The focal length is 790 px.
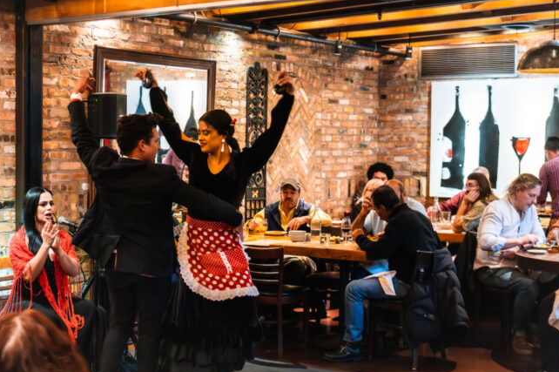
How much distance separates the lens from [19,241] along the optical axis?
4.51 m

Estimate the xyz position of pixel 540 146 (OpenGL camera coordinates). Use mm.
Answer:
(3212, 483, -9810)

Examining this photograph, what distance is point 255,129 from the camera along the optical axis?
882 cm

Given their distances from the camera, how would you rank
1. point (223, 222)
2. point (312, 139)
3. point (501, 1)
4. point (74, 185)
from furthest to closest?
point (312, 139) > point (501, 1) > point (74, 185) > point (223, 222)

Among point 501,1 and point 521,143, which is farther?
point 521,143

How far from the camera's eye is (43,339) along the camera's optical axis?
1.64m

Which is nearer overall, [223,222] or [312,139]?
[223,222]

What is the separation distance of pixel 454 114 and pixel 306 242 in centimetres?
471

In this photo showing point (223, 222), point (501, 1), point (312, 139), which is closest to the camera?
point (223, 222)

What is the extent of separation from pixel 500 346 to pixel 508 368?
686mm

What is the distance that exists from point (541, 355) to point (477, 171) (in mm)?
2240

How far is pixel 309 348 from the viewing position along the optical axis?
6.31 metres

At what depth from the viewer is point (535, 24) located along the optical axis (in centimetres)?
867

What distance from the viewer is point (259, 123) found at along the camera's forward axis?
8886mm

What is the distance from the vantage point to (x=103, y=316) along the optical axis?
15.3ft

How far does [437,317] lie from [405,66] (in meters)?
5.72

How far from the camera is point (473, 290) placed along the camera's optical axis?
6628 millimetres

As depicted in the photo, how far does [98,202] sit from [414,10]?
5.35m

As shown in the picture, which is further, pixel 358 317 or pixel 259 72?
pixel 259 72

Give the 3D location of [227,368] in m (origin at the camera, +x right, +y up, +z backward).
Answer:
(-0.26, -0.91, -3.95)

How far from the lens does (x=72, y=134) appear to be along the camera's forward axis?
13.0 feet

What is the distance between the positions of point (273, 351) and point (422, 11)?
417cm

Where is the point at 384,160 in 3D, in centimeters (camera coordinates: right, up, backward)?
(145, 35, -1097)
